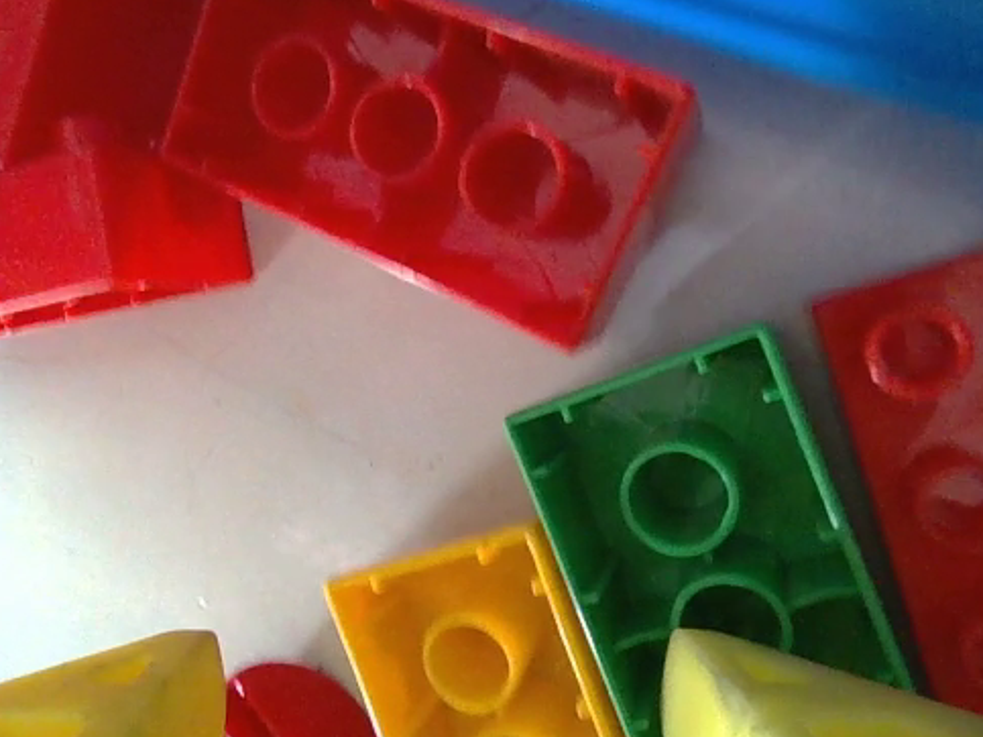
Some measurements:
Input: Hauling the green brick @ (703, 509) over to the yellow brick @ (479, 711), which side of the green brick @ (703, 509) is the leading side, right or left?
Output: left
Input: If you stood in front of the camera looking at it, would the green brick @ (703, 509) be on your left?
Output: yes
